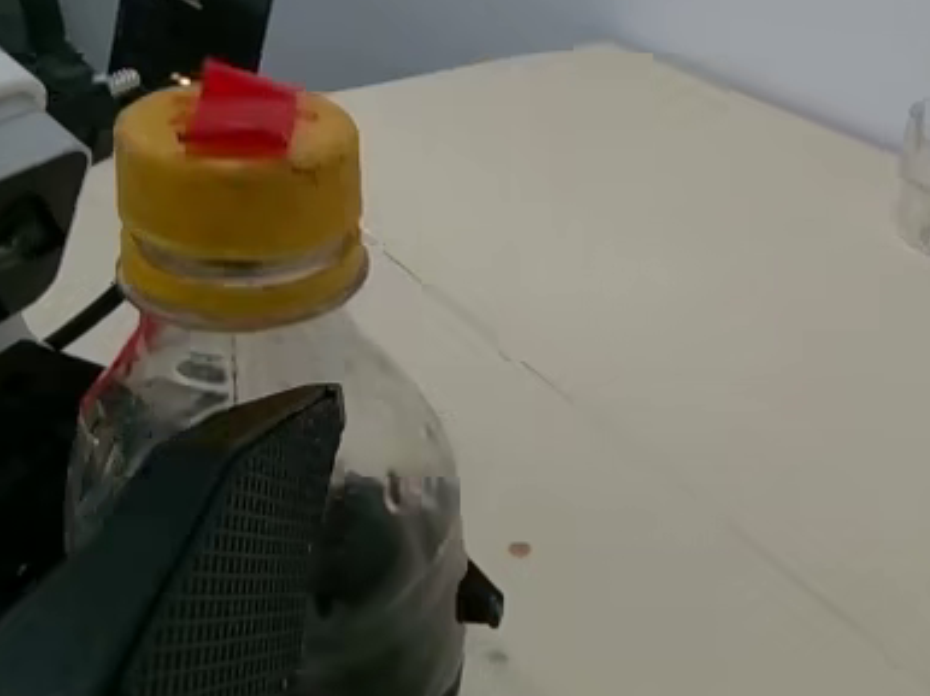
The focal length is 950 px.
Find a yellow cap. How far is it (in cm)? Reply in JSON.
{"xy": [215, 225], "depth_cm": 10.6}
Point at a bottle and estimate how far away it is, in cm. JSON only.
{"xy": [234, 167], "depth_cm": 10.4}
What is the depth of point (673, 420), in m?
0.414
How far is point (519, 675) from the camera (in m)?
0.297
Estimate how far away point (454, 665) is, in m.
0.162
